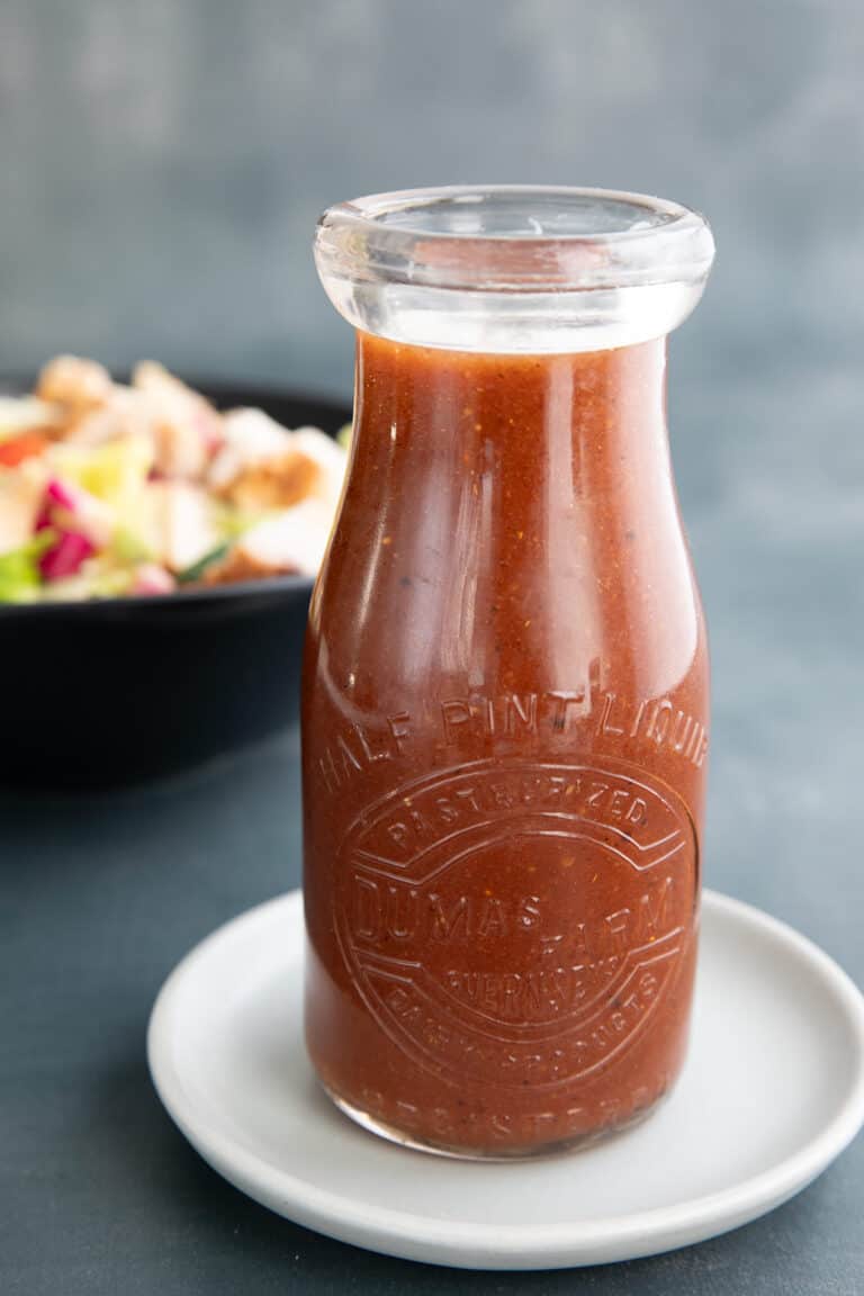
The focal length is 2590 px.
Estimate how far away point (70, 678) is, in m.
0.490
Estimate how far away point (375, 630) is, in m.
0.373
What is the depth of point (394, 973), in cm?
38.1
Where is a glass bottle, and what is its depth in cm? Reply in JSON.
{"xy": [504, 673], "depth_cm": 36.5}
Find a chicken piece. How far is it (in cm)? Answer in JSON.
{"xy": [275, 464], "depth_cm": 57.9}
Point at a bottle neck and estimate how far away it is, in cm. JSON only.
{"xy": [513, 421], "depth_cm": 36.2}
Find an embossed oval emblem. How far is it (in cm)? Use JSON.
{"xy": [516, 917], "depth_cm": 37.4}
